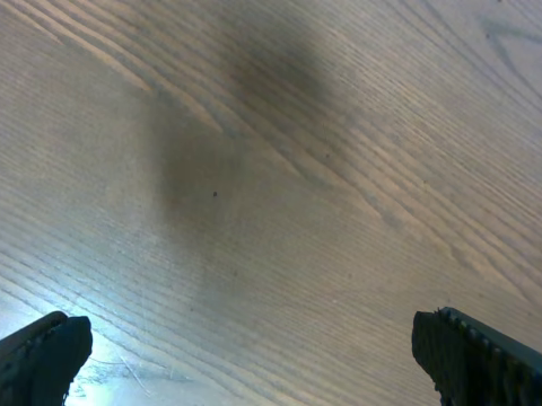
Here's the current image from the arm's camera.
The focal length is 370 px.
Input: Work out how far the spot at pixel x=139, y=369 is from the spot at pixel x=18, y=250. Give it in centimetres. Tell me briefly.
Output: That's roughly 11.9 cm.
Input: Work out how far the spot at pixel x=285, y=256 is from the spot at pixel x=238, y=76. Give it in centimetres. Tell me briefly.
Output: That's roughly 15.6 cm.
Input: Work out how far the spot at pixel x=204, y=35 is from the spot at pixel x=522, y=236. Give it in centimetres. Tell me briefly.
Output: That's roughly 36.6 cm.
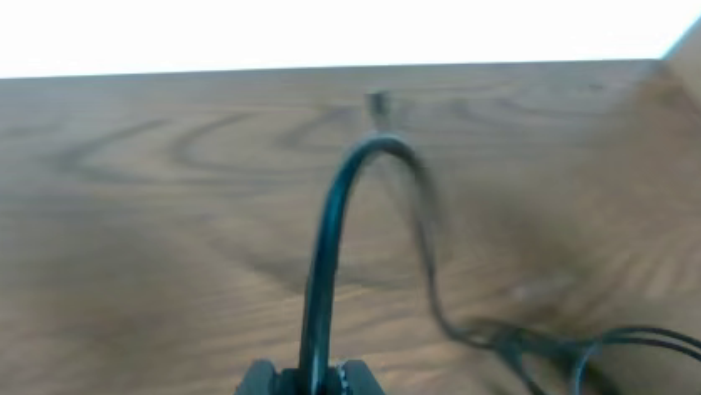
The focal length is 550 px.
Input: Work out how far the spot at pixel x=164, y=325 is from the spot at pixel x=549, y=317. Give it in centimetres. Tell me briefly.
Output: That's roughly 33.8 cm.
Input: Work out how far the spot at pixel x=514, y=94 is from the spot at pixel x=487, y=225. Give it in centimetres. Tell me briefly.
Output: That's roughly 24.4 cm.
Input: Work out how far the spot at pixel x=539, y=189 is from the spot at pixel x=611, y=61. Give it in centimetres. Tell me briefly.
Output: That's roughly 38.1 cm.
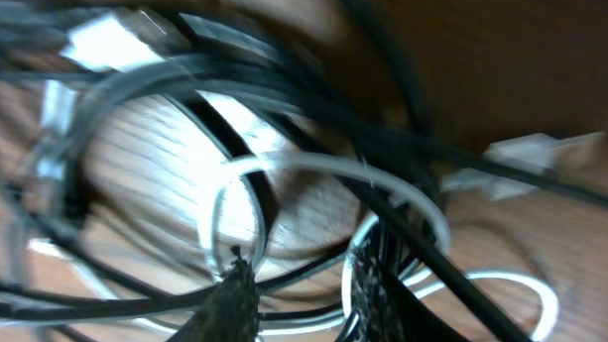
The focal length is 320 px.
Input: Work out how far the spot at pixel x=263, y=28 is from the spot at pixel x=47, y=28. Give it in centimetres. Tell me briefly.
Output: That's roughly 5.9 cm.
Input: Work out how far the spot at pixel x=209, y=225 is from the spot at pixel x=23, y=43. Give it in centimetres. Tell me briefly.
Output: That's roughly 7.5 cm.
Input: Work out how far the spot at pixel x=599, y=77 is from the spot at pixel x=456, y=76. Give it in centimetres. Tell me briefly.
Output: That's roughly 3.2 cm.
